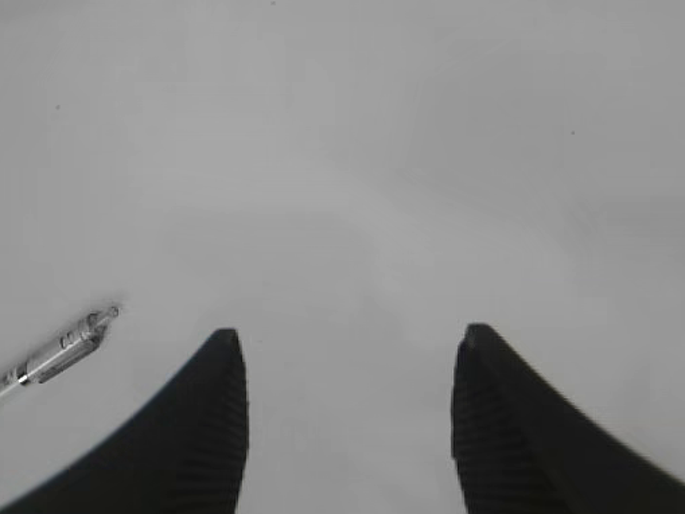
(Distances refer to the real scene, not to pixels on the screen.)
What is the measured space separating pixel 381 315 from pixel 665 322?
121 mm

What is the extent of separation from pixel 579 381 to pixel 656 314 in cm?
4.4

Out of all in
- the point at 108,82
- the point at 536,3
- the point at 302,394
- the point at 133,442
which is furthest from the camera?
the point at 302,394

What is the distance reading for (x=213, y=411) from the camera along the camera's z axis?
0.095 meters

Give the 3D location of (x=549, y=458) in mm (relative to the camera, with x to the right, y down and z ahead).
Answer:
(24, 23, 78)

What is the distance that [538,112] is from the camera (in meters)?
0.266

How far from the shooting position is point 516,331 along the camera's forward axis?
295mm

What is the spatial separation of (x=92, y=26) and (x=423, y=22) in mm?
147

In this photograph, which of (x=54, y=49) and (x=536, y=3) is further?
(x=54, y=49)

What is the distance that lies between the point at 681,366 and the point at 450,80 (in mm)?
157

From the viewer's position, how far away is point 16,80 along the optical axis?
11.96 inches

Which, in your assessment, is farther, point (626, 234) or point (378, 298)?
point (378, 298)

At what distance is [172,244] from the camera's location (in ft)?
1.027

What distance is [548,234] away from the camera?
0.280 m

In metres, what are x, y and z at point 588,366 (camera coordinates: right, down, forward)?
(0.108, 0.048, 0.294)

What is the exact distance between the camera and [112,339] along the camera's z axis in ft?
1.096

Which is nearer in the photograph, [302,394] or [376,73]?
[376,73]

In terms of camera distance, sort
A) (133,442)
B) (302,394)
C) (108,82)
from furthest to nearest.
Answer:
1. (302,394)
2. (108,82)
3. (133,442)

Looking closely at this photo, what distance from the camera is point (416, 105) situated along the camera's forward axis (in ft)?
0.899

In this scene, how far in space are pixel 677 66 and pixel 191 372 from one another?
233 mm

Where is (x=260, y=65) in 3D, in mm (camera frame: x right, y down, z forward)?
(-36, -83, 281)

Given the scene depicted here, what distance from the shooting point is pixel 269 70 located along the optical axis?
28.1 centimetres
